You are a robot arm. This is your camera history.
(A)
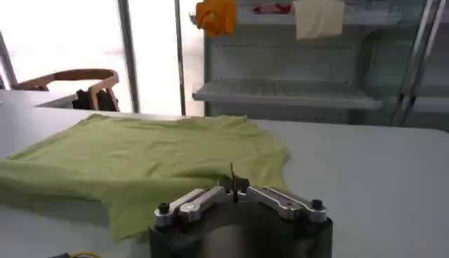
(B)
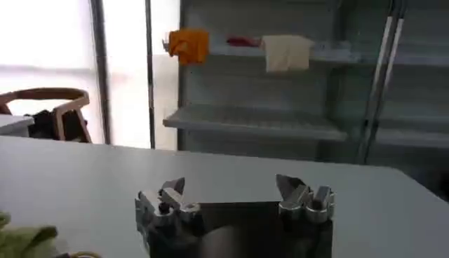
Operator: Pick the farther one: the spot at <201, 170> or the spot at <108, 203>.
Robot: Farther: the spot at <201, 170>
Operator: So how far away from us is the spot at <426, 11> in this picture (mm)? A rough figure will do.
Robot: It's roughly 1189 millimeters from the lens.
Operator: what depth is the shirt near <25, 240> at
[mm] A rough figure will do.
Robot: I'd say 270 millimeters.
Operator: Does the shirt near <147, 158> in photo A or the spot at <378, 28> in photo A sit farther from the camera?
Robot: The spot at <378, 28> in photo A lies farther out.
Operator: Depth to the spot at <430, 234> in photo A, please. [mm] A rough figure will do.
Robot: Roughly 264 millimeters from the viewpoint.
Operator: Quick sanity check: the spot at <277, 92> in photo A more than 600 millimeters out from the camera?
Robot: yes
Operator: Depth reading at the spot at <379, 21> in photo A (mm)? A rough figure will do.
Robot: It's 981 millimeters away.
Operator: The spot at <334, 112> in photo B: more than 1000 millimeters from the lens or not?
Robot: yes
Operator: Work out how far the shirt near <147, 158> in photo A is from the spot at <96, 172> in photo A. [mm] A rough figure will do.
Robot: Around 85 millimeters.
